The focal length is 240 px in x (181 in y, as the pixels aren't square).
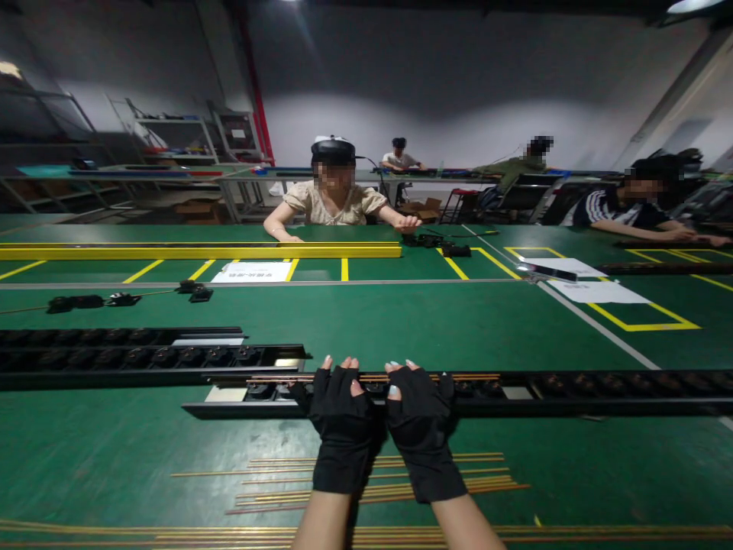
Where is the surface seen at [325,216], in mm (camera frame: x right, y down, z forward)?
(-208, -396, 1198)

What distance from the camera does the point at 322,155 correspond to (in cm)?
93.6

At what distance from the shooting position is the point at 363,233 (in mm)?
1140

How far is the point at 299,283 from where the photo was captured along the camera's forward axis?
2.355 ft

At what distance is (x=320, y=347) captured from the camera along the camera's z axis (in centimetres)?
49.3

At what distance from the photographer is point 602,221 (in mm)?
1314

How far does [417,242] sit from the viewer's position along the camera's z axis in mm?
1026

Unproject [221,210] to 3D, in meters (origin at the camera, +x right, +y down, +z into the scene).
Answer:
(-2.090, -1.234, 3.363)

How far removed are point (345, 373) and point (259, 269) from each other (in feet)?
1.888

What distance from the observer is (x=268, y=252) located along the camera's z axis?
805 millimetres

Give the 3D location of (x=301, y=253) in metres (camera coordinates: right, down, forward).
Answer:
(-0.228, -0.102, 0.827)

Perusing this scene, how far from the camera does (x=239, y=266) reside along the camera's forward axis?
793 mm

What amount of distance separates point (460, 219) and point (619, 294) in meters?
3.260

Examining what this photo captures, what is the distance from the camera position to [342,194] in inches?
44.95

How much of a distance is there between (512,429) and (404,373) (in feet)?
0.649

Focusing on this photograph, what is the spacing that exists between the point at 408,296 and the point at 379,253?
274 millimetres
